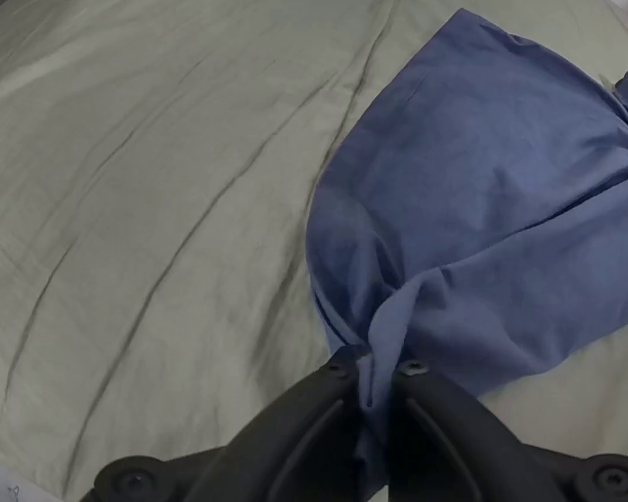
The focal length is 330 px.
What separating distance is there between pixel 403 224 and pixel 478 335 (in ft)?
0.214

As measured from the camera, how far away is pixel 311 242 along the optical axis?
0.497 ft

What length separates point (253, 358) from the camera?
134 millimetres

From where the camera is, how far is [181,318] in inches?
5.41

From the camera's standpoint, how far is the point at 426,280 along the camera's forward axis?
0.142 m

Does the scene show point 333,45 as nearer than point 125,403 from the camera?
No

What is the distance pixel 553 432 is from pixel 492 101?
0.220 metres

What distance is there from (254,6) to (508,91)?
0.222 metres

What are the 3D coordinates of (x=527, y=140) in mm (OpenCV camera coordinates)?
(147, -75, 189)

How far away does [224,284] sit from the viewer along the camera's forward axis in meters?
0.144

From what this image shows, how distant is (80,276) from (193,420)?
8.4cm

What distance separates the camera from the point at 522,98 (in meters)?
0.205

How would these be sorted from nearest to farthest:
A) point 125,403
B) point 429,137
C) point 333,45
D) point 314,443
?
point 314,443
point 125,403
point 429,137
point 333,45

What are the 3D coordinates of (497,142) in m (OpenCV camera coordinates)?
(0.117, -0.069, 0.184)

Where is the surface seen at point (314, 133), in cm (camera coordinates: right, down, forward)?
(-0.1, -6.5, 17.8)

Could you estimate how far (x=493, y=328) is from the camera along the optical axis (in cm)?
13.7

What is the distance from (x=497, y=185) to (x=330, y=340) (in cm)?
12.9

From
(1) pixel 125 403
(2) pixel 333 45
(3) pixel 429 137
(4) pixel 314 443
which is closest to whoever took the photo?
(4) pixel 314 443

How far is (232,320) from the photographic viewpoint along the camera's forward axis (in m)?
0.139

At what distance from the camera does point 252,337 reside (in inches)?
5.42

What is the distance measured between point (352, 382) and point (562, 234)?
152mm

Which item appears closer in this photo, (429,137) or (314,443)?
(314,443)

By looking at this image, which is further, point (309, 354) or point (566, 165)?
point (566, 165)
